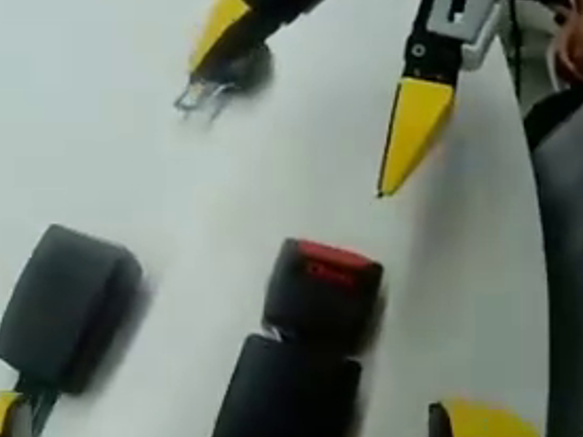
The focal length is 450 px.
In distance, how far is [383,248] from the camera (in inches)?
9.66

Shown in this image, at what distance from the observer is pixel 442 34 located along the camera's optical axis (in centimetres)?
17.3

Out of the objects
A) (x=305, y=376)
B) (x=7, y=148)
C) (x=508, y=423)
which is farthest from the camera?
(x=7, y=148)

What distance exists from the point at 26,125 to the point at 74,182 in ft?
0.27

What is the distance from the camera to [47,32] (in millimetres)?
365

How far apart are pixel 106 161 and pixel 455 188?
8.86 inches

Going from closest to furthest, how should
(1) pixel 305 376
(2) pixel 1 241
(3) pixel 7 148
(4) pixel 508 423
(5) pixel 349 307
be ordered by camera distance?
(4) pixel 508 423 < (1) pixel 305 376 < (5) pixel 349 307 < (2) pixel 1 241 < (3) pixel 7 148

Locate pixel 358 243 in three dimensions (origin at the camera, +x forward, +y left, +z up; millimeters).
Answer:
(246, -37, -14)

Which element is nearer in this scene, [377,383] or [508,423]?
[508,423]

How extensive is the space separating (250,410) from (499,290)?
0.509 ft

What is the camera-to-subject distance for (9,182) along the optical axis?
9.84 inches

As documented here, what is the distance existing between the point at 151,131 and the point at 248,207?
3.64 inches

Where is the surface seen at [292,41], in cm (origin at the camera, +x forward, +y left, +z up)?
(36.6, -0.4, 15.3)

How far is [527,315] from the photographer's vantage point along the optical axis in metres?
0.23

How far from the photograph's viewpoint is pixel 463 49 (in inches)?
6.89

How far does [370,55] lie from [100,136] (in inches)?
9.08

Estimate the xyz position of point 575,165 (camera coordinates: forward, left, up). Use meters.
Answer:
(0.270, -0.204, 0.033)

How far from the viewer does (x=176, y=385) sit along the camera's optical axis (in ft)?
0.62

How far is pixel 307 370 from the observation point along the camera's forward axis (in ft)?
0.56

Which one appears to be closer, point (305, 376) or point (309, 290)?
point (305, 376)

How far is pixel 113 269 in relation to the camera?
19.2cm

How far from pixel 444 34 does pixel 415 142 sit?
0.163 feet

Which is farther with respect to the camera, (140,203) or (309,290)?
(140,203)
